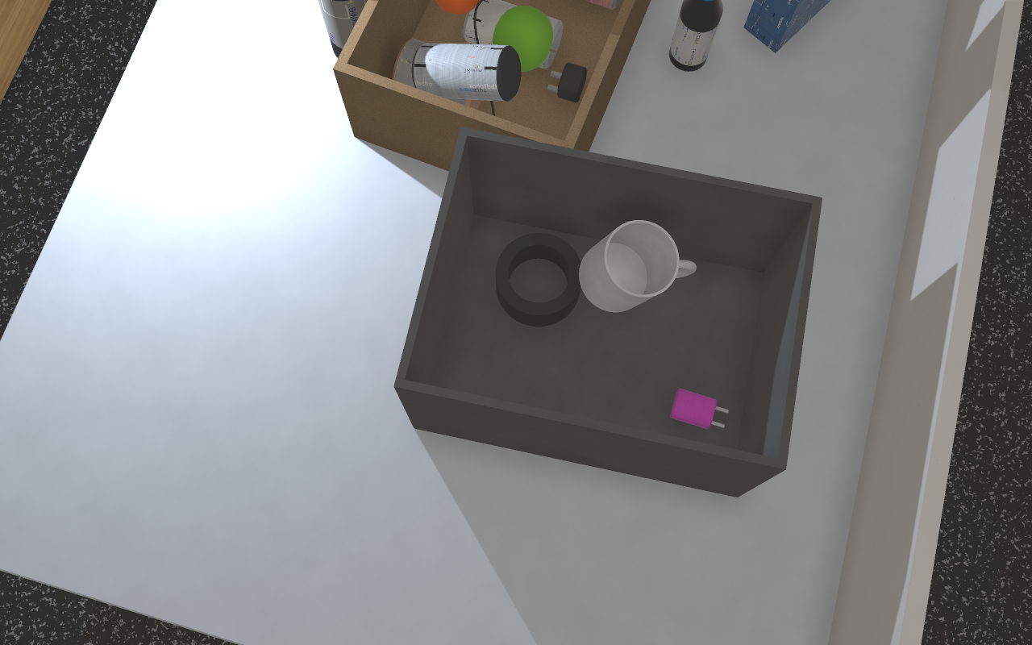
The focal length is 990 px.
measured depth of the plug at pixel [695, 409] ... 119.3 centimetres
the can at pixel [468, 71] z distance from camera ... 118.5 centimetres
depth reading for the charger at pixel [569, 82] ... 130.9 centimetres
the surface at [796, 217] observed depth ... 110.4 centimetres
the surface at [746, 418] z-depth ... 118.9 centimetres
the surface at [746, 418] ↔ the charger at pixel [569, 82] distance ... 49.3 centimetres
